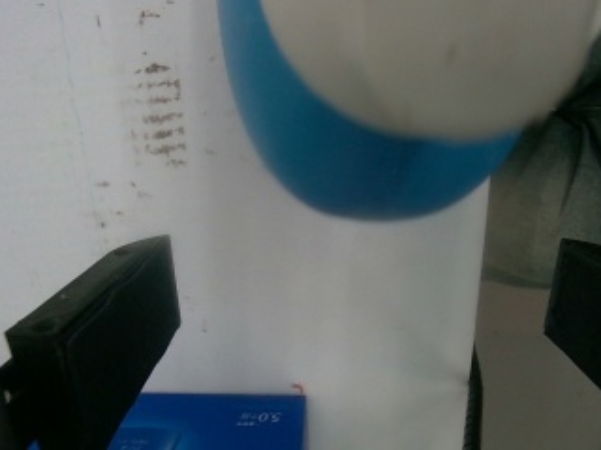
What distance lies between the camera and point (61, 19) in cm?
28.4

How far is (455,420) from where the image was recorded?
0.35 metres

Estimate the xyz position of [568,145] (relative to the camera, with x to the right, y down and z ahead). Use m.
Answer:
(0.283, -0.084, 0.416)

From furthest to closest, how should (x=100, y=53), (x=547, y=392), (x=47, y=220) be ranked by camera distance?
(x=547, y=392), (x=47, y=220), (x=100, y=53)

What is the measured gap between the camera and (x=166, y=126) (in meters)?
0.30

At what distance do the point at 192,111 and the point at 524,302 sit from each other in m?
1.00

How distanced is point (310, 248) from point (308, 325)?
0.07 m

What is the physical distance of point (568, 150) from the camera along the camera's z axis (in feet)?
1.35

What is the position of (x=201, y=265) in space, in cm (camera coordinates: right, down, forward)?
(-7.7, 3.2, 32.4)

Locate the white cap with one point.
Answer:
(429, 57)

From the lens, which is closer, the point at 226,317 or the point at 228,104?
the point at 228,104

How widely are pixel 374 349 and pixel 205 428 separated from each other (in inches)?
5.73

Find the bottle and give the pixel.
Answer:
[344,160]

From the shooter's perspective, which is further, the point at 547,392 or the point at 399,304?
the point at 547,392

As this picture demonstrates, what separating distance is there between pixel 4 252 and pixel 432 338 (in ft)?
1.15

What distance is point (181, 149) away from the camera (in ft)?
0.99

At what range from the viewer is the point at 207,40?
0.924 ft

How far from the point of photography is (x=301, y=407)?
33.1 cm

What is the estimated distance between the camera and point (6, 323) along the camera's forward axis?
0.35 metres
